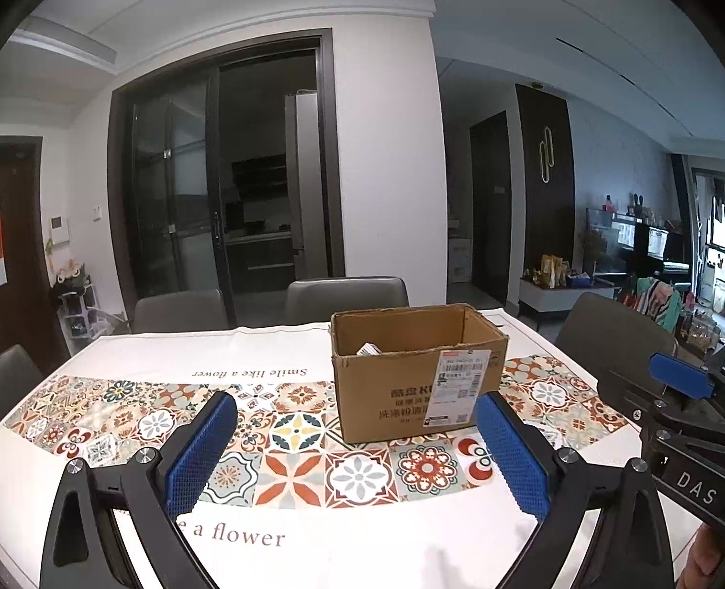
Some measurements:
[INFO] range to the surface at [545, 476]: 6 centimeters.
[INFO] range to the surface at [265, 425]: 43 centimeters.
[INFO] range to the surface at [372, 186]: 152 centimeters.
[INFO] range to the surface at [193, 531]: 22 centimeters.
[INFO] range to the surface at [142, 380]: 54 centimeters.
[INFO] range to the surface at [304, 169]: 164 centimeters.
